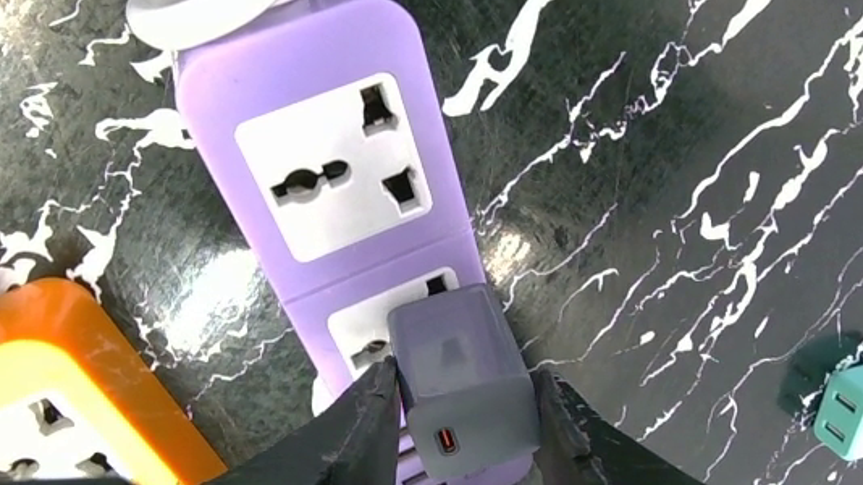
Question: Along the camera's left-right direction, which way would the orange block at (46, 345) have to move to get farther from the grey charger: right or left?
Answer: left

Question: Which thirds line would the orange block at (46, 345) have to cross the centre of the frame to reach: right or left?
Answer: right

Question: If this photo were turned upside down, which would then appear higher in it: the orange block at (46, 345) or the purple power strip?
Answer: the orange block

